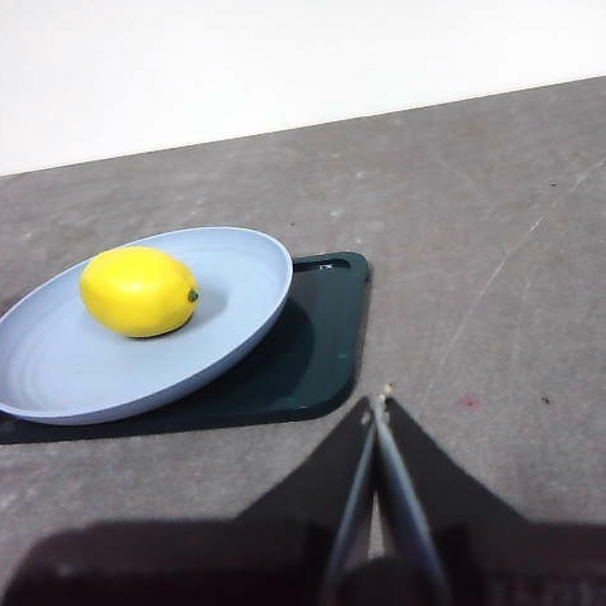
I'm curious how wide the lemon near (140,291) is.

0.069 m

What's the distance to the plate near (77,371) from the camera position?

0.354 m

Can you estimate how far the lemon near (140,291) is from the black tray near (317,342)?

0.109 m

